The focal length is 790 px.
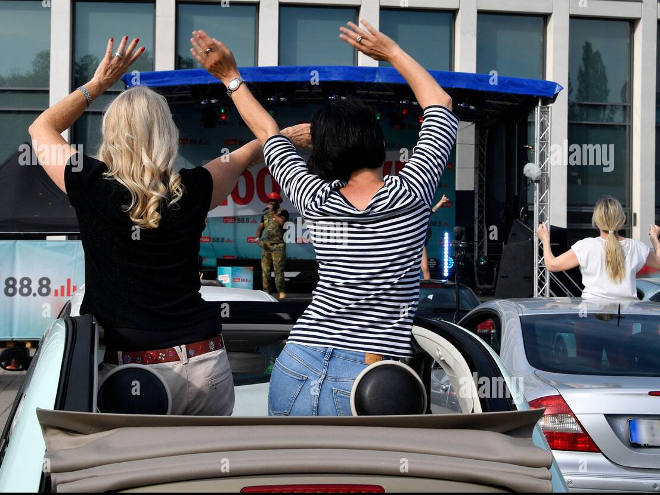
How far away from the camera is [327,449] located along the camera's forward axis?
5.03ft

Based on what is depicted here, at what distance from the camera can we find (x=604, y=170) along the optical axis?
23555mm

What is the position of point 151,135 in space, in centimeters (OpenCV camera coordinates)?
(-56, -35, 249)

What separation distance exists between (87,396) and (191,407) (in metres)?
0.69

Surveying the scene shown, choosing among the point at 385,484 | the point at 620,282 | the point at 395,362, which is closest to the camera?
the point at 385,484

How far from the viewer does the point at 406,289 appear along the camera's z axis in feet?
7.93

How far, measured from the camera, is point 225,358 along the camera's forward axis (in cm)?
249

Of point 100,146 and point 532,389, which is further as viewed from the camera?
point 532,389

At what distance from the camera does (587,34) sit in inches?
917

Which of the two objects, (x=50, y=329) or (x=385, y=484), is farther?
(x=50, y=329)

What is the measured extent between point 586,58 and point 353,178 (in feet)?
74.4

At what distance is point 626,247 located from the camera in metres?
5.98

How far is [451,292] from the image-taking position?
11.2 metres

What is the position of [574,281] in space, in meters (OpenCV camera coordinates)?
(5.51, 0.76, 17.98)

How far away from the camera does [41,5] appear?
70.4ft

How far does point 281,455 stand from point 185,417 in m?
0.22

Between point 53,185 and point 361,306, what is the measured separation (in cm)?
1213

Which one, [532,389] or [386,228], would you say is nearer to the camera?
[386,228]

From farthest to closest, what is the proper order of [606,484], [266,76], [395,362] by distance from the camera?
[266,76] → [606,484] → [395,362]

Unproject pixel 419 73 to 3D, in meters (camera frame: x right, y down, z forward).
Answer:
(0.29, -0.56, 2.57)

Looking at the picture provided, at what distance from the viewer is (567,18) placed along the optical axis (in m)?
22.6

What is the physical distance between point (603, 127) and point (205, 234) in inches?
477
